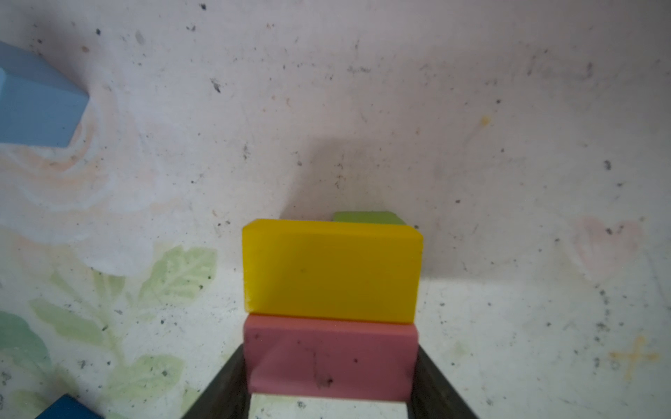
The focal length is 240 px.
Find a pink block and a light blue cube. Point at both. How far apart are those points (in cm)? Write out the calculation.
Pink block: pixel (306, 357), depth ≈ 8.0 cm
Light blue cube: pixel (59, 105), depth ≈ 10.6 cm
Gap in the image plane ≈ 14.7 cm
Depth gap = 10.6 − 8.0 = 2.6 cm
Distance = √(gap in the image plane² + depth gap²) = √(14.7² + 2.6²) = 14.9 cm
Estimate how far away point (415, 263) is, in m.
0.076
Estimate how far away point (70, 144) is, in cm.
12.0
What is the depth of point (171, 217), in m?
0.125
